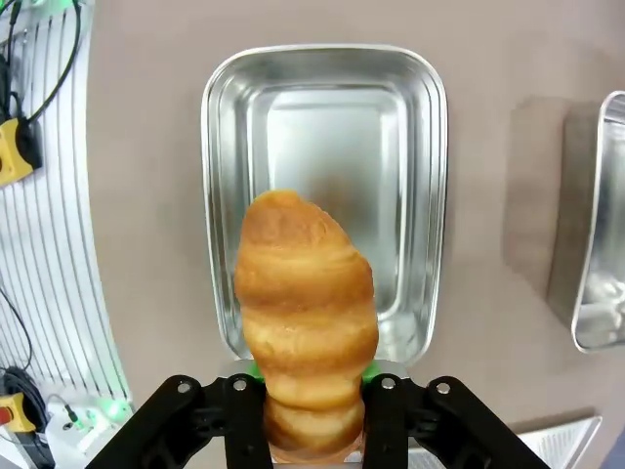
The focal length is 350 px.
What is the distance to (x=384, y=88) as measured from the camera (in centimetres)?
20.4

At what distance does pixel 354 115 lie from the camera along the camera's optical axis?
8.52 inches

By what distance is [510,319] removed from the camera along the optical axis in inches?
9.83

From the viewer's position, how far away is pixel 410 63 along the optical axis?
6.35 inches

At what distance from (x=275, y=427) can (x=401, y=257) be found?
16.0 cm

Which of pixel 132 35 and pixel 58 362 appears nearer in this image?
pixel 132 35

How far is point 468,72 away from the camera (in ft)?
0.676

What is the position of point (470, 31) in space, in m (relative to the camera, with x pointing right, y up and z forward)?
(0.109, 0.146, 0.198)

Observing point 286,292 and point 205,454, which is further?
point 205,454

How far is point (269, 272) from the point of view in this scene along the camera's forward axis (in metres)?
0.098

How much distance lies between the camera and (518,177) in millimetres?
221

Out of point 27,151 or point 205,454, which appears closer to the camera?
point 205,454

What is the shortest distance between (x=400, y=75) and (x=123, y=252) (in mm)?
239

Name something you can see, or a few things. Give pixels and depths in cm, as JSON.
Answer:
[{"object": "bread", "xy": [305, 294], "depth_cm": 9.7}, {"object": "airtight container", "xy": [327, 117], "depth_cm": 21.8}]

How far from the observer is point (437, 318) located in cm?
25.3

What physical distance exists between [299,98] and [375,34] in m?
0.069

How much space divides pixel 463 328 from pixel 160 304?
242 mm

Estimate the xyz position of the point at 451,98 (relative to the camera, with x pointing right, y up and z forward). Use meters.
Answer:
(0.093, 0.097, 0.212)
